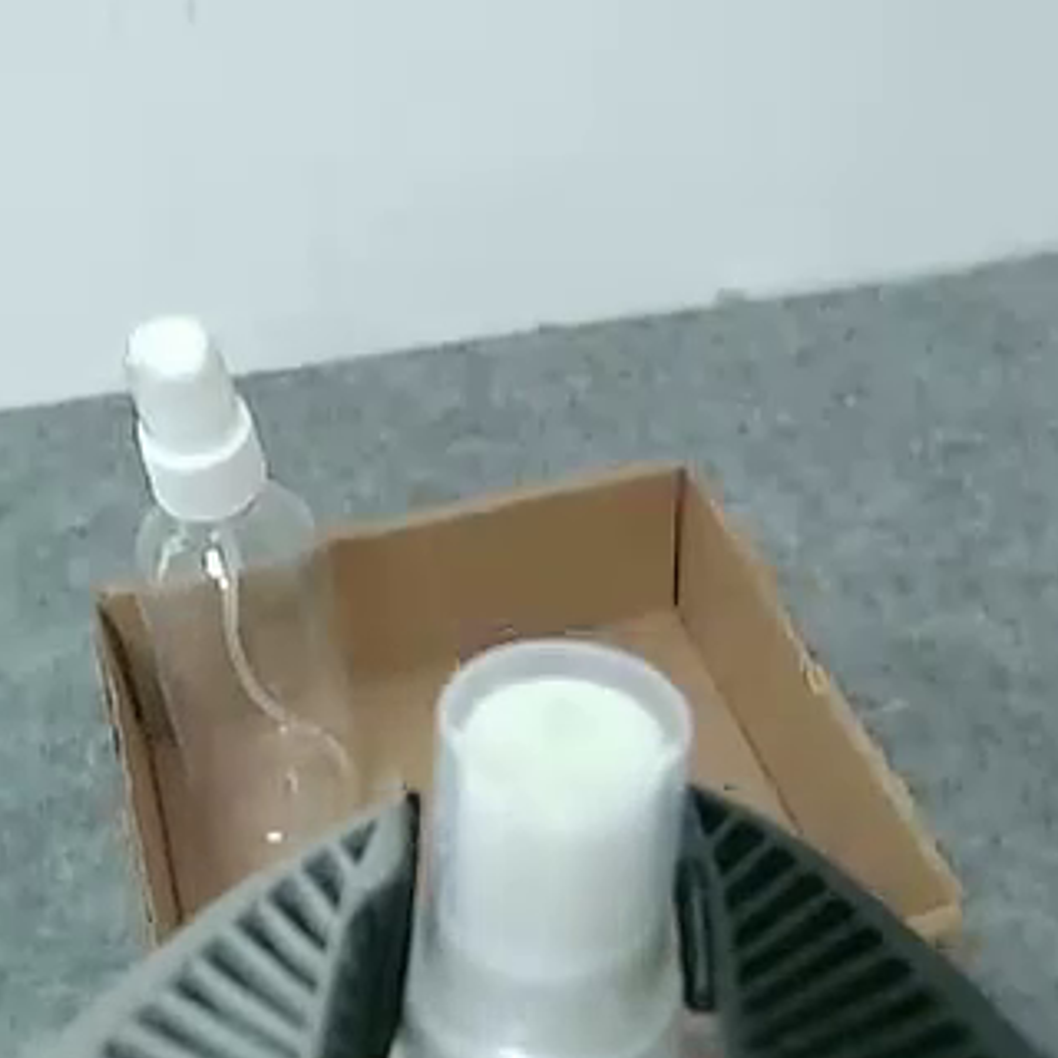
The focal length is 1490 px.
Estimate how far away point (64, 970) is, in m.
0.35
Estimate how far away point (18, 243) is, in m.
0.47
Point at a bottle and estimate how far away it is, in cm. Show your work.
Pixel: (233, 586)
Edges: (143, 610), (322, 578)
Size in the image = sqrt((322 - 143)^2 + (610 - 578)^2) = 182 px
Physical size: about 3.9 cm
Distance from the camera = focal length * physical size / size in the image = 1490 * 3.9 / 182 = 31.9 cm
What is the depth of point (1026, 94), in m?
0.54
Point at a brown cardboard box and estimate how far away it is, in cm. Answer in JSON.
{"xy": [629, 560], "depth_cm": 42.2}
